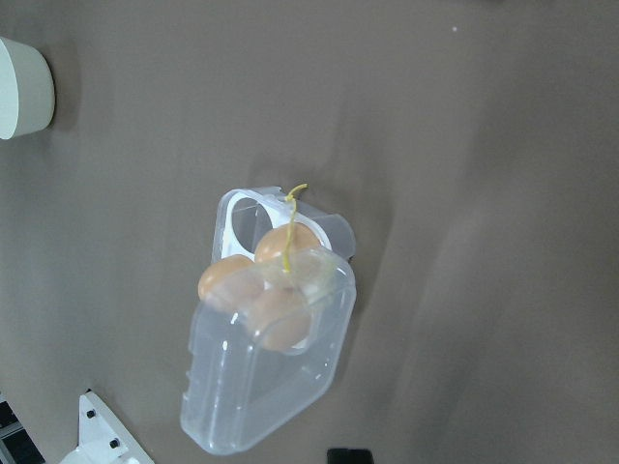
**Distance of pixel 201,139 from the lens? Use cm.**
38.3 cm

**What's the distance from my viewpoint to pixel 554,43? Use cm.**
21.0 cm

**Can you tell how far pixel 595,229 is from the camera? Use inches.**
8.5 in

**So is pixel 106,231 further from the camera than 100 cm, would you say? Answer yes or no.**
no

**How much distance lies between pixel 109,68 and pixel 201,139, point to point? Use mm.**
153 mm

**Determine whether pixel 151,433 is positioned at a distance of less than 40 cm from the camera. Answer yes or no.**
no

